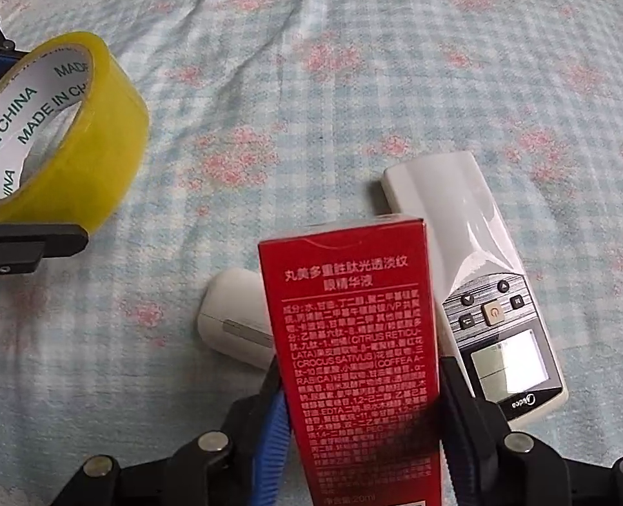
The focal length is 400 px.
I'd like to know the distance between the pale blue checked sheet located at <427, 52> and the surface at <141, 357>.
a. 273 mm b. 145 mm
a
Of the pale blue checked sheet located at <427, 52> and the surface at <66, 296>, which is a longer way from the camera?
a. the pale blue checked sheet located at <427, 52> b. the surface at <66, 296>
a
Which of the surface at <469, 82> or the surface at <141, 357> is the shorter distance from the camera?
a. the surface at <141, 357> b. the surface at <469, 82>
a
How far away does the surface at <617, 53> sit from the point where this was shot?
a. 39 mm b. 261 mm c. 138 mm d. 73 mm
b
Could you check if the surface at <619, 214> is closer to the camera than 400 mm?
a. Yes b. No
a
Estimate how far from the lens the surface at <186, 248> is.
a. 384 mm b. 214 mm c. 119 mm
b
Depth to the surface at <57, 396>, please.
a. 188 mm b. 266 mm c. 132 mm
a
